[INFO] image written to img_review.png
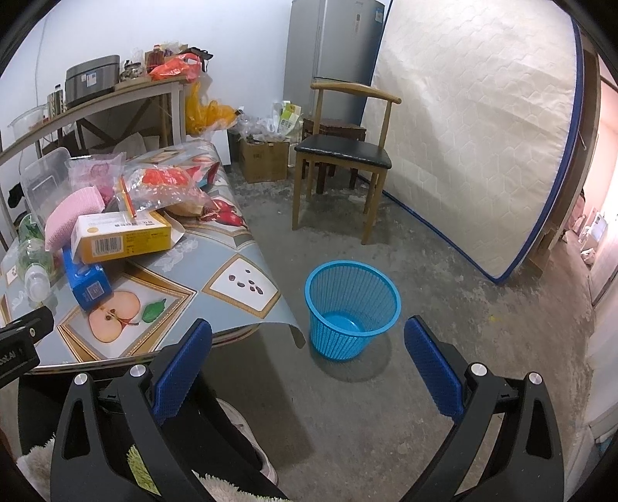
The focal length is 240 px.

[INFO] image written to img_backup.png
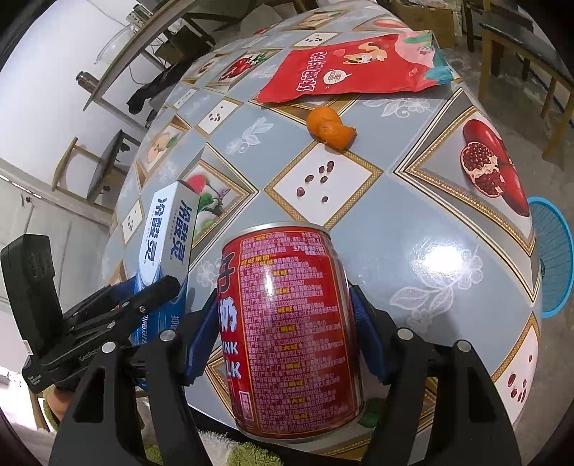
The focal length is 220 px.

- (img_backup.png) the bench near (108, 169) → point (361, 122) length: 1277 mm
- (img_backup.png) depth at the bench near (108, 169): 871 mm
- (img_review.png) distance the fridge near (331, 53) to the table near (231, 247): 1809 mm
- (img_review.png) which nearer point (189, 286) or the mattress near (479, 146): Point (189, 286)
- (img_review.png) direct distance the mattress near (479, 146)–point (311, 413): 1379 mm
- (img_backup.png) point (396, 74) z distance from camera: 148 mm
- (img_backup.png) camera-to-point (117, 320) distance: 107 mm
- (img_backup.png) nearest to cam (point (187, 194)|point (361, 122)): Point (361, 122)
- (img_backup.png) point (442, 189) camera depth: 110 mm
